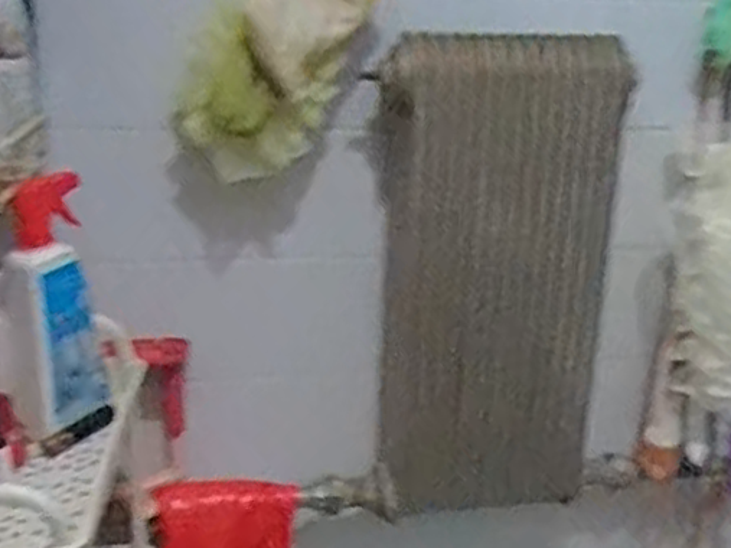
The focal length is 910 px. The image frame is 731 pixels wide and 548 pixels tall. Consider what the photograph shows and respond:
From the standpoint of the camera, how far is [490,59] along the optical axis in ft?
3.058

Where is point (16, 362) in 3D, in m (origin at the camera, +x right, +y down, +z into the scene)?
(-0.301, 0.077, 0.787)

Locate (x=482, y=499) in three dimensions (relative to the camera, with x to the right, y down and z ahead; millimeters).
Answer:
(146, 283, 1141)

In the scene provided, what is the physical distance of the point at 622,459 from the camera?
3.783 ft

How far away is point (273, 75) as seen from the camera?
89.4 centimetres

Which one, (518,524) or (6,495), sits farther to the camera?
(518,524)

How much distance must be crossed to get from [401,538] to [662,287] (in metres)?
0.445

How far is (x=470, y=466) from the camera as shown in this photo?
1.119 m

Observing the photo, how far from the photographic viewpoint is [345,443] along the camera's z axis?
117.8cm

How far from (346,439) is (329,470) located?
0.152ft

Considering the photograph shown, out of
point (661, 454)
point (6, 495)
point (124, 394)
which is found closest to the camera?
point (6, 495)

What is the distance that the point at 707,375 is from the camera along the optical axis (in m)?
1.088

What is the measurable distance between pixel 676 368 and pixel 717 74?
1.164 feet

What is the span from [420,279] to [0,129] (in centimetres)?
46.1

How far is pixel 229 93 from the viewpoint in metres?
0.874

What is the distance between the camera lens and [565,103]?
950 millimetres

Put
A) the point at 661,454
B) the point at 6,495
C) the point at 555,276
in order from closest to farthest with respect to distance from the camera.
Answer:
the point at 6,495 < the point at 555,276 < the point at 661,454

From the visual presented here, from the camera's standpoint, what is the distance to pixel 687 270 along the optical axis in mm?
1073

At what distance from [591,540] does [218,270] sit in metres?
0.603

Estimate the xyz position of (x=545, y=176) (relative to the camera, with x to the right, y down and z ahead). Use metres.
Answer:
(0.192, -0.104, 0.970)

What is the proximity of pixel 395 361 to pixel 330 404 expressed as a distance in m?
0.129

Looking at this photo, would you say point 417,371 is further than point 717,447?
No

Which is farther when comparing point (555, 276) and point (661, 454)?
point (661, 454)
